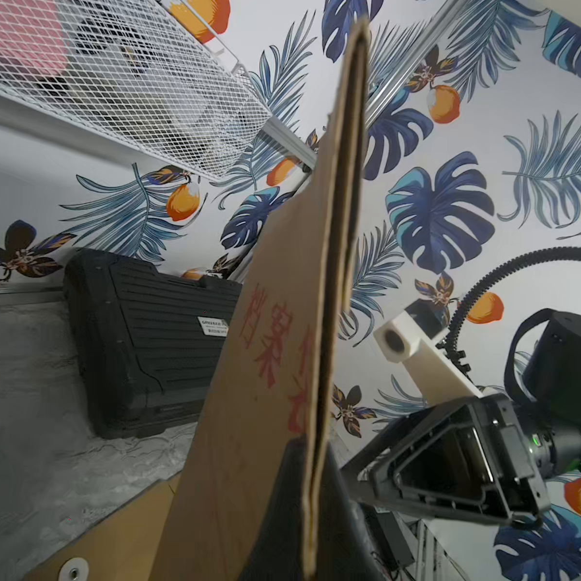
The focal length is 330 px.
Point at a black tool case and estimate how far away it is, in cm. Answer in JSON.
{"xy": [149, 356], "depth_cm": 44.6}
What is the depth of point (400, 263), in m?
0.801
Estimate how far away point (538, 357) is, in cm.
25.5
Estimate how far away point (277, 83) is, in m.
0.559
